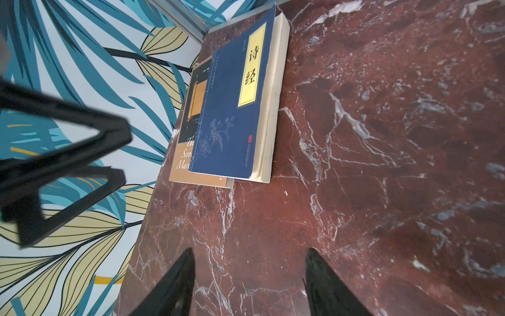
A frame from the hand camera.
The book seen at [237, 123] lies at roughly 20.9 centimeters from the camera.
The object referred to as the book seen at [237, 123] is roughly 18.5 centimeters long.
